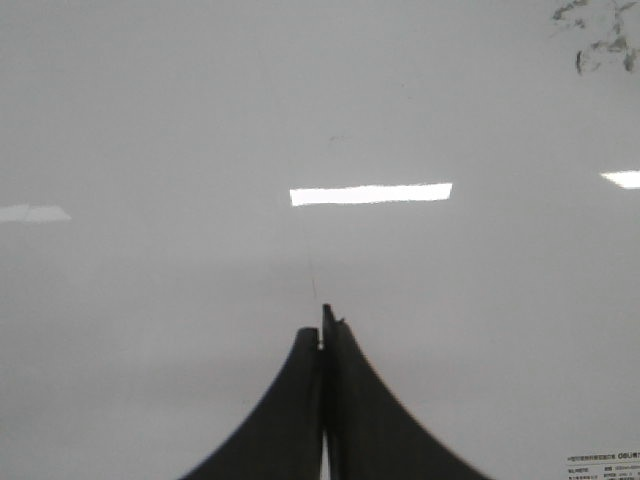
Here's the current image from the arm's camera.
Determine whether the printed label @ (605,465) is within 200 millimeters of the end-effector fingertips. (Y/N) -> N.
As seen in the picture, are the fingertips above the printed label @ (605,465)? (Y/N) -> Y.
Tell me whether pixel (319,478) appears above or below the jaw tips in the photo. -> Below.
